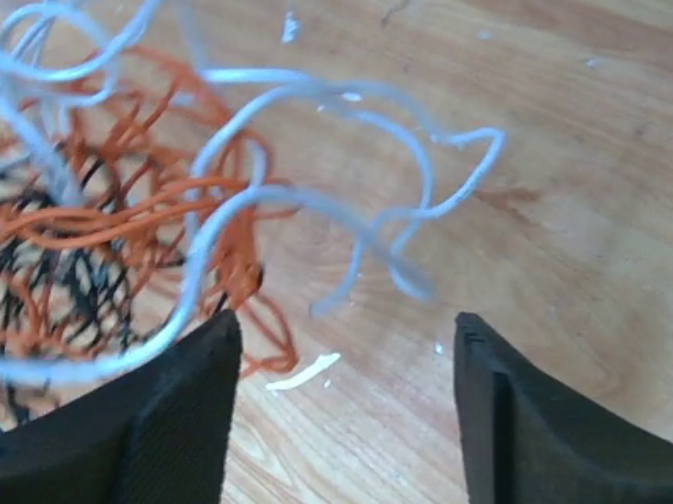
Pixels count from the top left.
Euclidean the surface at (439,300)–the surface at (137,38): 187 mm
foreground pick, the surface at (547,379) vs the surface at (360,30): the surface at (547,379)
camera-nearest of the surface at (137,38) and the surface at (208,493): the surface at (208,493)
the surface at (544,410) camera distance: 89 mm
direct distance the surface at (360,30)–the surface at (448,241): 90 mm
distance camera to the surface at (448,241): 235 mm
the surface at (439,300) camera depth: 235 mm
